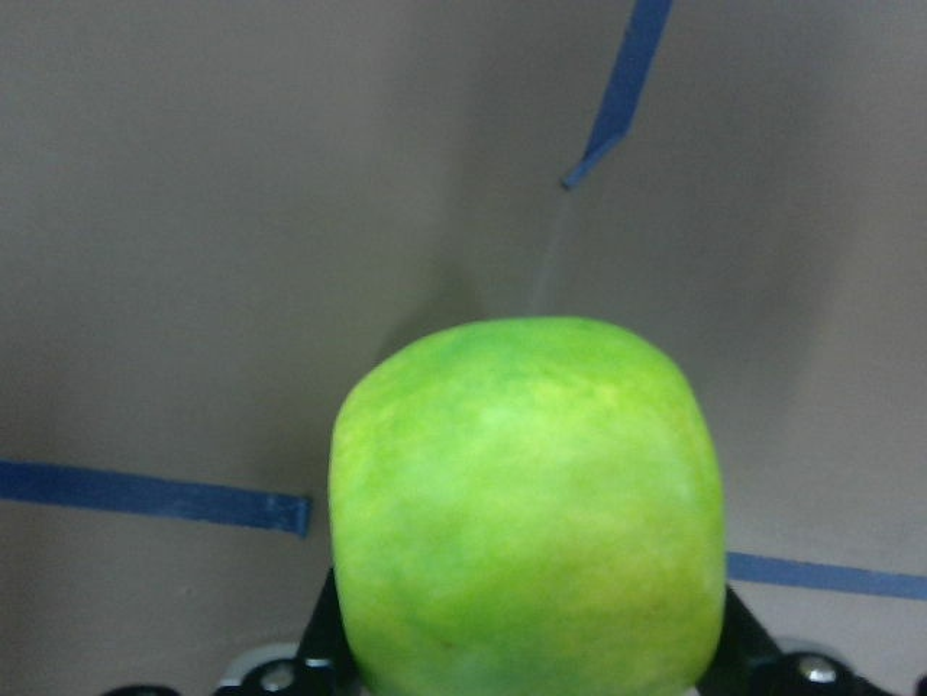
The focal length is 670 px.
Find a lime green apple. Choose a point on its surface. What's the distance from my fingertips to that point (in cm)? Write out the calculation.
Where the fingertips would meet: at (519, 591), depth ≈ 16.0 cm
Lime green apple: at (526, 503), depth ≈ 10.3 cm
Forward = object depth − fingertip depth = 10.3 − 16.0 = -5.7 cm
Right of the fingertips ≈ -0.3 cm
Down from the fingertips ≈ -3.4 cm
Distance = √(forward² + right² + down²) = √((-5.7)² + (-0.3)² + (-3.4)²) = 6.6 cm
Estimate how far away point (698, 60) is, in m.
0.176
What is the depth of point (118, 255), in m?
0.145
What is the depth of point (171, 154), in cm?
14.3
